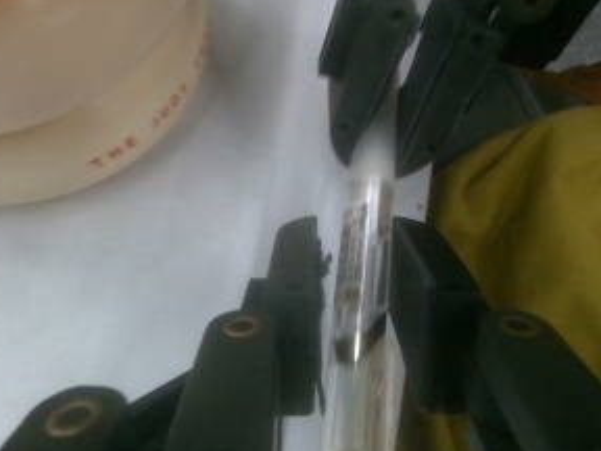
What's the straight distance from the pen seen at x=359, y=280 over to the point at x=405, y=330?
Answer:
Somewhere around 1.2 centimetres.
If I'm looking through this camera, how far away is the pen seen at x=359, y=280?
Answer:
Roughly 8.6 centimetres from the viewpoint.
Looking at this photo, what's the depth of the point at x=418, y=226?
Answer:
I'd estimate 9.6 centimetres.
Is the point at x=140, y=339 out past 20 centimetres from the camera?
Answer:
no
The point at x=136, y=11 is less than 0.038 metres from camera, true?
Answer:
no
